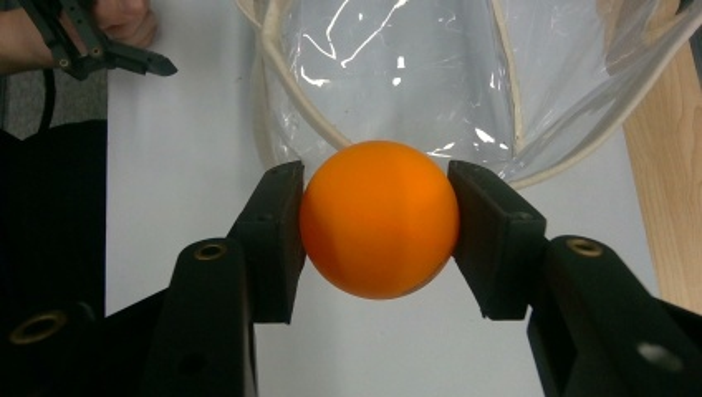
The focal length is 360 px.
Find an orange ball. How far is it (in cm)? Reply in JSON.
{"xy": [378, 209], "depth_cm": 8.8}
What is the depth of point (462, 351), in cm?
31.5
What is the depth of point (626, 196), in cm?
33.3
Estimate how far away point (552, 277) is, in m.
0.07
